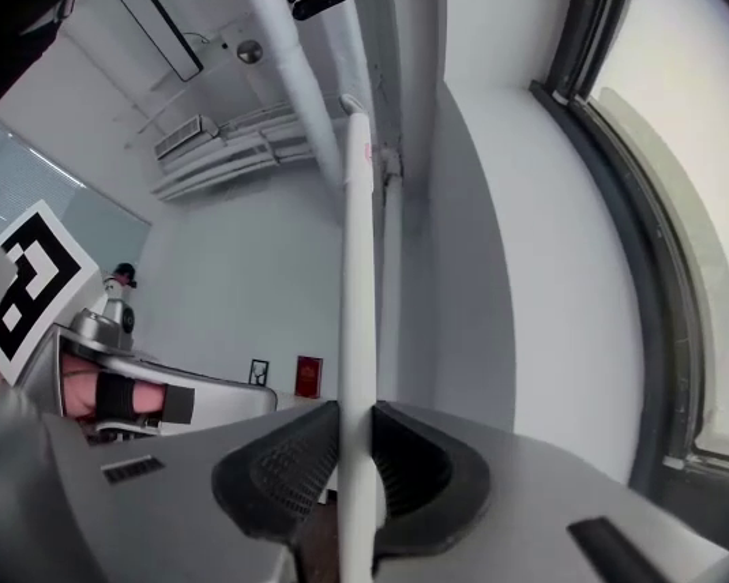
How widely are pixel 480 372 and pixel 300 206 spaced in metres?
1.906

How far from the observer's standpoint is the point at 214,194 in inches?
86.11

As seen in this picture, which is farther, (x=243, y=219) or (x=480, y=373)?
(x=243, y=219)

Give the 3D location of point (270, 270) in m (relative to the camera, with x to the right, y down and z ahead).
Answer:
(-0.780, -0.181, 1.619)

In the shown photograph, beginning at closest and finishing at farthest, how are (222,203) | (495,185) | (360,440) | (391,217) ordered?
1. (360,440)
2. (495,185)
3. (391,217)
4. (222,203)

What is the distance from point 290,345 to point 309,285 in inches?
18.24

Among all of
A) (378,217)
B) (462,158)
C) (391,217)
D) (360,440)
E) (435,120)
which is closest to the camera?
(360,440)

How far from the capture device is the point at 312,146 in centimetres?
84.1

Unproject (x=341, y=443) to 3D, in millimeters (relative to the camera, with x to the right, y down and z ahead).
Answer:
(-12, 82, 95)

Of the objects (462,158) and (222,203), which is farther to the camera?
(222,203)

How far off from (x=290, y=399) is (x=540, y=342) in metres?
1.286

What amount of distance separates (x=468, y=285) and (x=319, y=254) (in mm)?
1342

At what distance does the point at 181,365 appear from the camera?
1.519 m

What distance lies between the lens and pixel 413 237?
52.87 inches

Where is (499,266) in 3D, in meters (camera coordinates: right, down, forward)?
(0.182, -0.035, 0.250)

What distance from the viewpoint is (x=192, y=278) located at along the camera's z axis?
5.887 ft

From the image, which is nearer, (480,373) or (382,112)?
(480,373)

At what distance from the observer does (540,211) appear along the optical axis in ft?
0.791

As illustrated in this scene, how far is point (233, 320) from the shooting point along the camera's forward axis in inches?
60.89

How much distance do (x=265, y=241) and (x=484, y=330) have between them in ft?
6.126

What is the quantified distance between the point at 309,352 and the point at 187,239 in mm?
2193

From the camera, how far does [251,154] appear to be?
1.681 metres

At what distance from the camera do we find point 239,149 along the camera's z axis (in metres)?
1.553
